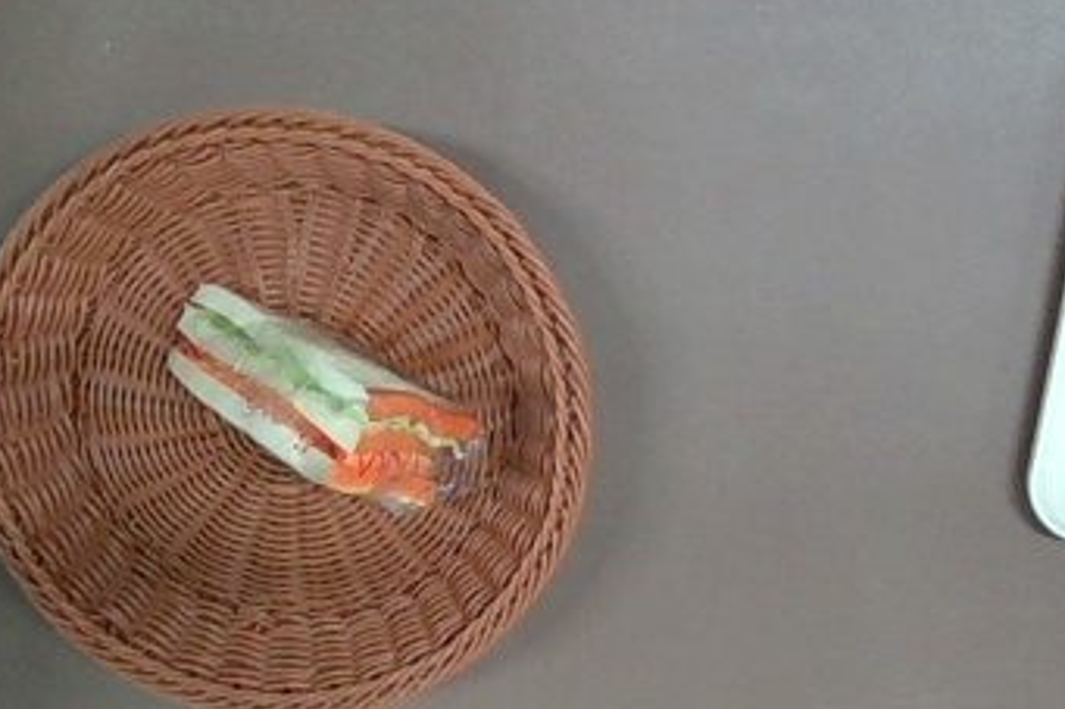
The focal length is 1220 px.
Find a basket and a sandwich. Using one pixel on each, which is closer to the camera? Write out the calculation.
Basket: pixel (85, 548), depth: about 59.1 cm
Sandwich: pixel (323, 398), depth: about 49.7 cm
Comparison: 49.7 < 59.1
Closer: sandwich
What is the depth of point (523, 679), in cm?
64.6
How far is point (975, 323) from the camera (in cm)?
62.1
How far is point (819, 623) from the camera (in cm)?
64.6
